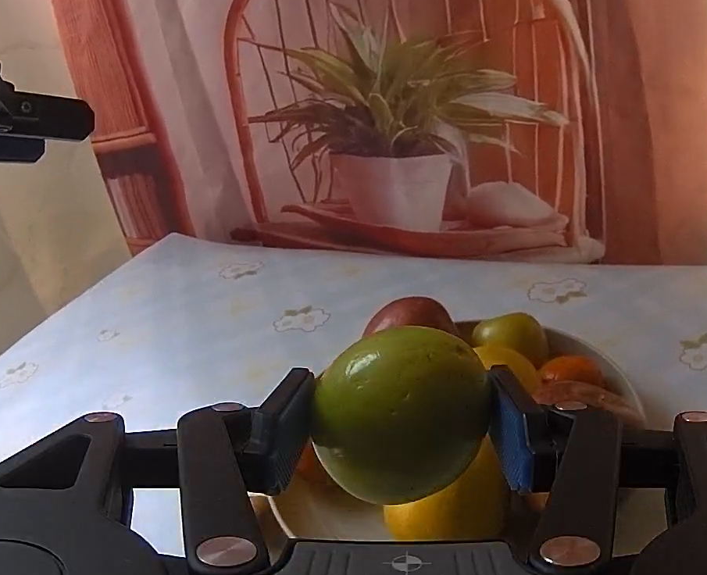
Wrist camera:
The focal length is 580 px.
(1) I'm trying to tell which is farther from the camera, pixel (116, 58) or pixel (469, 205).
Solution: Pixel (116, 58).
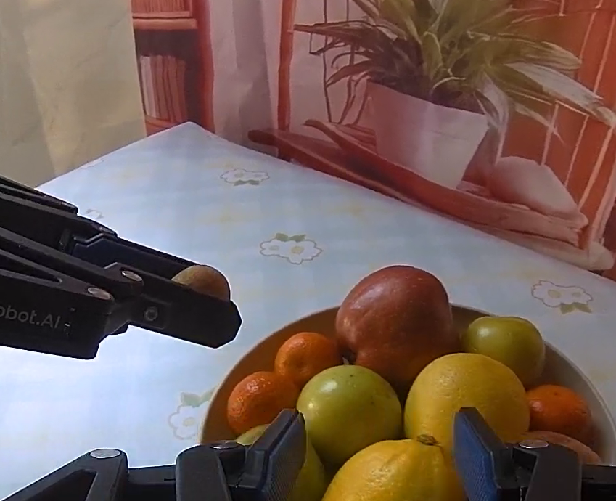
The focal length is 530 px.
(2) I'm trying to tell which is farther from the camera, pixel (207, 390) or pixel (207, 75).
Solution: Pixel (207, 75).
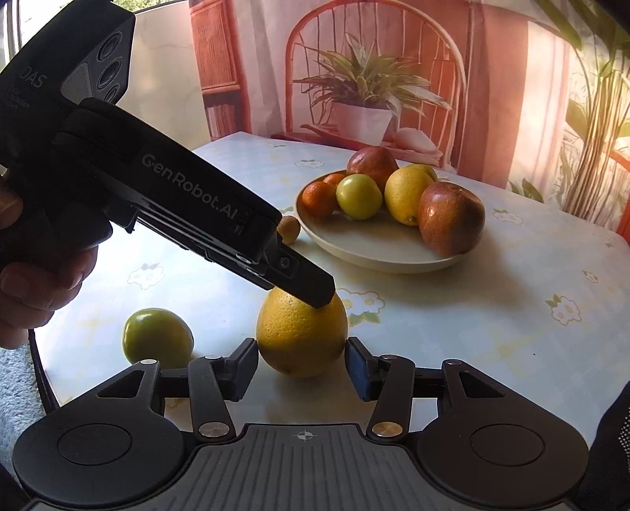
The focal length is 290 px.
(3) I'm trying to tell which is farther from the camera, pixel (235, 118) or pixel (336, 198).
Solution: Pixel (235, 118).
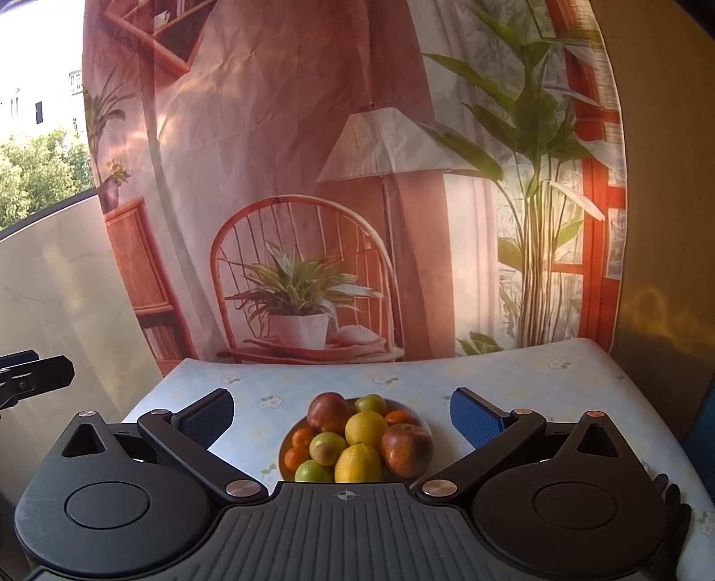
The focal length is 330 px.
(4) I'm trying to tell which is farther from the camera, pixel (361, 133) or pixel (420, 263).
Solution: Pixel (420, 263).
